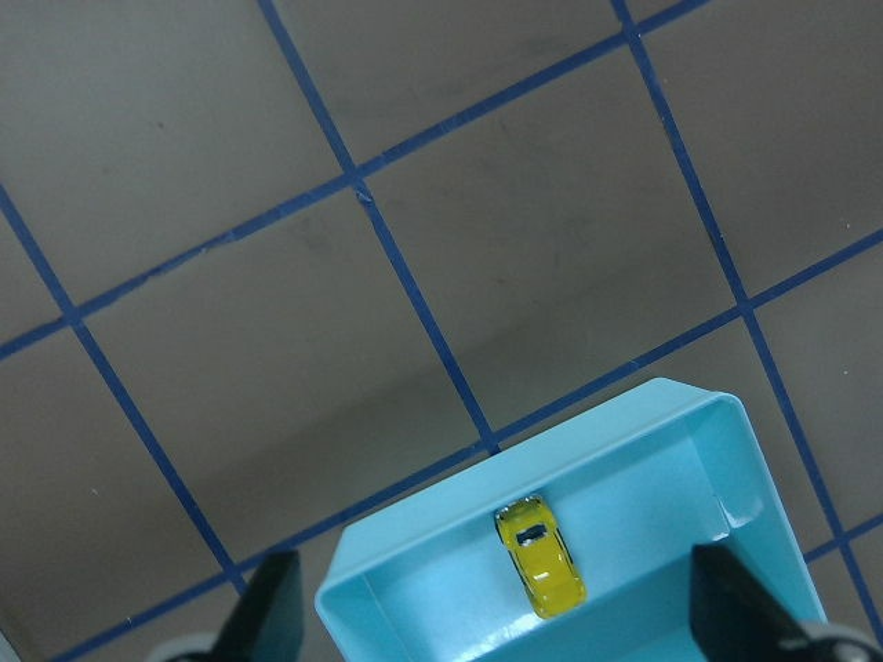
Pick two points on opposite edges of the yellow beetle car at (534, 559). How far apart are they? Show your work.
Physical size ≈ 4.3 cm
Edges: (516, 568), (564, 545)
Size in the image = √((564 − 516)² + (568 − 545)²) = 53 px
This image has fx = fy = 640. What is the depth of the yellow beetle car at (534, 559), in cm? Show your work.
Distance from the camera = focal length × physical size / size in the image = 640 × 4.3 / 53 = 51.9 cm
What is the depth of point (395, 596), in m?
0.54
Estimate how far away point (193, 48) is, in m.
0.47
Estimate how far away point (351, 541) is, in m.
0.49
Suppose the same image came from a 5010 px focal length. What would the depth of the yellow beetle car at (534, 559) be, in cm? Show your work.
Distance from the camera = focal length × physical size / size in the image = 5010 × 4.3 / 53 = 406.5 cm
